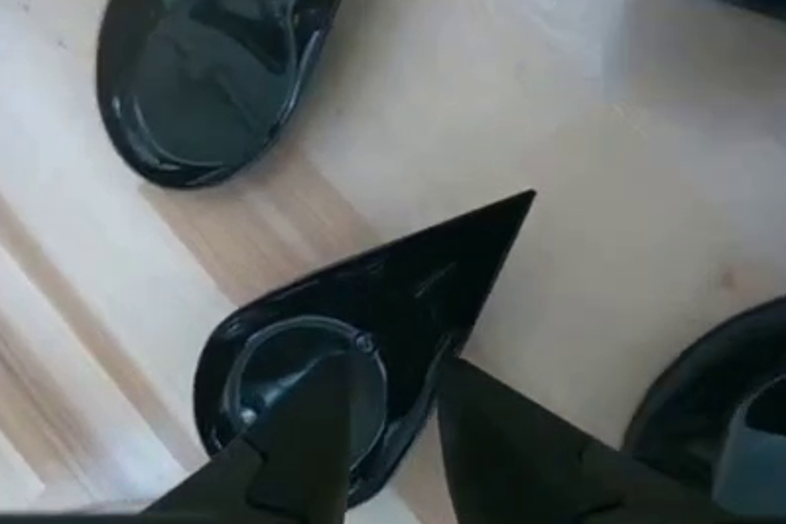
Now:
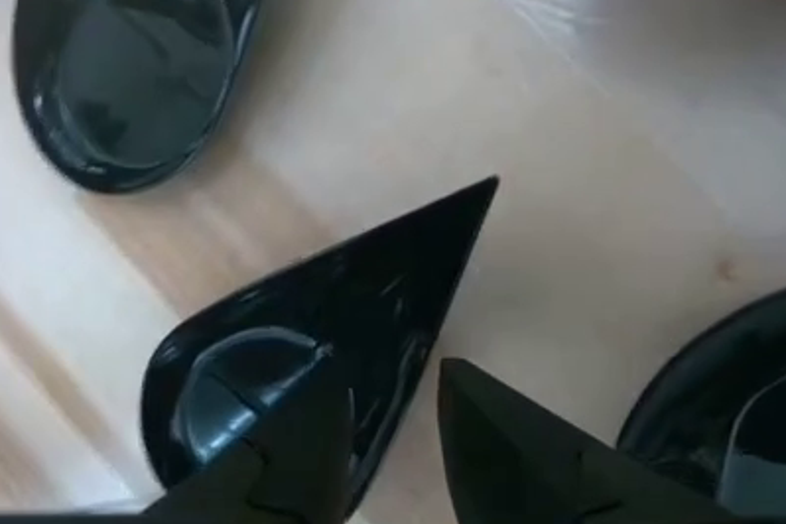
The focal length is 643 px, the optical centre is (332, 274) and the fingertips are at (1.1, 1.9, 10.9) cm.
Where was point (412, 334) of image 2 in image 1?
[448, 329]
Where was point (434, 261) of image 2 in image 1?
[471, 263]
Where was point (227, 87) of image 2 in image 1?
[294, 99]
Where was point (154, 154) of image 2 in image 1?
[219, 155]
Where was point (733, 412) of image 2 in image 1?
[729, 409]
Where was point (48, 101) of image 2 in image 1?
[125, 104]
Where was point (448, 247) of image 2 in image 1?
[484, 252]
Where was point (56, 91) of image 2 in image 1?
[132, 96]
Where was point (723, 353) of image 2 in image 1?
[722, 354]
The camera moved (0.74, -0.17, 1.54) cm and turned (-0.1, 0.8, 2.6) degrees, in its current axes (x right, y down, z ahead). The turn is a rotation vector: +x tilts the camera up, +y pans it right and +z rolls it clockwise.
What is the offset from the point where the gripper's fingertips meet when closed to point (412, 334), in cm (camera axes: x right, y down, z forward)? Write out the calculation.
Same point in image 1: (448, 329)
Lens distortion: small
Corrected for the turn = (448, 329) rotated by (0.1, -0.8, -2.6) degrees = (441, 323)
Parallax in x = 441 - 412 = 29 px
Pixels from centre = 441 - 332 = 109 px
Depth = (focal length * move right - pixels from centre * move ahead) / parallax = (643 * 0.74 - 109 * 1.54) / 29 = (475.82 - 167.86) / 29 = 307.96 / 29 = 10.6 cm
Right of the camera = (x - centre x) * depth / focal length = (412 - 332) * 10.6 / 643 = 1.3 cm
Down from the camera = (y - centre y) * depth / focal length = (334 - 274) * 10.6 / 643 = 1.0 cm
Offset = (right, down, depth) - fingertips = (1.3, 1.0, 10.6) - (1.1, 1.9, 10.9) = (0.2, -0.9, -0.3) cm
Between the fingers? yes
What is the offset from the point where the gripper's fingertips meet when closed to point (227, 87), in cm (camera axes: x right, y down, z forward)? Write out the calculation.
Same point in image 1: (294, 99)
Lens distortion: small
Corrected for the turn = (294, 99) rotated by (0.1, -0.8, -2.6) degrees = (277, 100)
Parallax in x = 277 - 227 = 50 px
Pixels from centre = 277 - 332 = -55 px
Depth = (focal length * move right - pixels from centre * move ahead) / parallax = (643 * 0.74 - (-55) * 1.54) / 50 = (475.82 - (-84.7)) / 50 = 560.52 / 50 = 11.2 cm
Right of the camera = (x - centre x) * depth / focal length = (227 - 332) * 11.2 / 643 = -1.8 cm
Down from the camera = (y - centre y) * depth / focal length = (87 - 274) * 11.2 / 643 = -3.3 cm
Offset = (right, down, depth) - fingertips = (-1.8, -3.3, 11.2) - (1.1, 1.9, 10.9) = (-2.9, -5.2, 0.3) cm
Between the fingers? no
